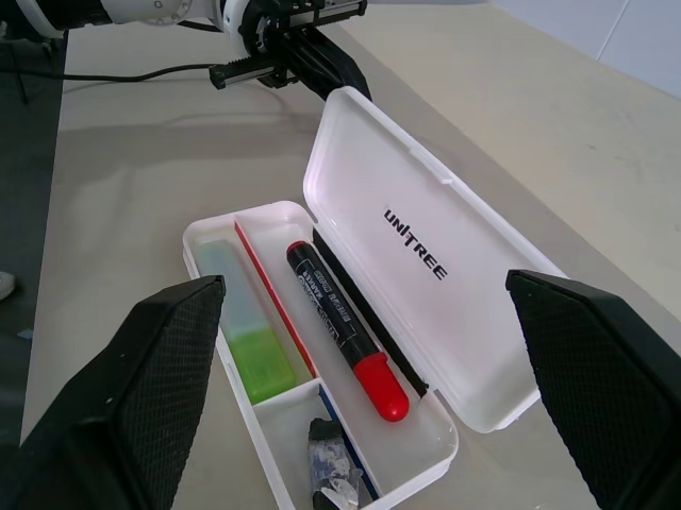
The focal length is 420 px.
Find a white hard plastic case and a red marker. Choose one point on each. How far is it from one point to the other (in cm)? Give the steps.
White hard plastic case: pixel (429, 254), depth ≈ 22.0 cm
Red marker: pixel (367, 361), depth ≈ 20.9 cm
Difference in the image plane ≈ 6.3 cm
Depth difference = 22.0 - 20.9 = 1.1 cm
Distance = sqrt(difference in the image plane^2 + depth difference^2) = sqrt(6.3^2 + 1.1^2) = 6.4 cm
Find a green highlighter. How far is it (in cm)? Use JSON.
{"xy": [263, 366], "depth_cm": 20.8}
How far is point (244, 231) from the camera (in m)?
0.284
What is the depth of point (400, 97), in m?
0.476
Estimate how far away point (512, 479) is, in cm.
19.1
